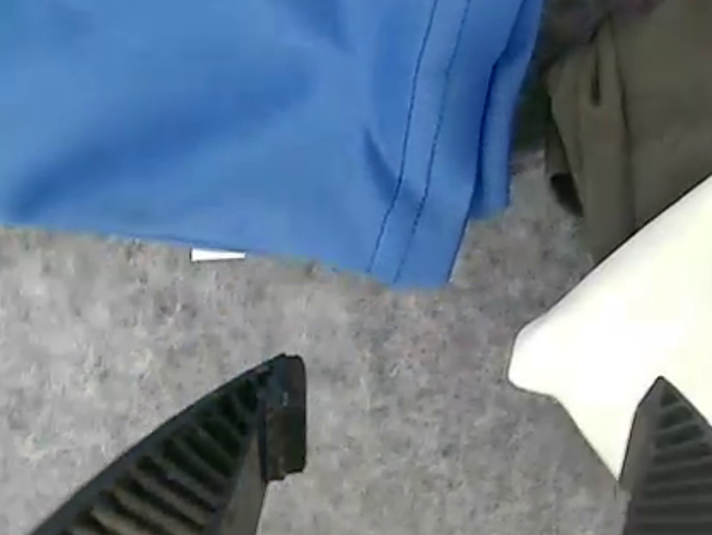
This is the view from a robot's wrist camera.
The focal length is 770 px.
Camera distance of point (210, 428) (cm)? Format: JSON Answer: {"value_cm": 11}
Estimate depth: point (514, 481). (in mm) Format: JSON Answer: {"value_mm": 248}
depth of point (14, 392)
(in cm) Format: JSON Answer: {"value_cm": 23}
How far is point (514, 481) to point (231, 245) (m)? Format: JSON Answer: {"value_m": 0.12}
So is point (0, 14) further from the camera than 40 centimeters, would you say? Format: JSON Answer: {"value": false}
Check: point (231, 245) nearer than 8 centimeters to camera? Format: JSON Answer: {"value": false}
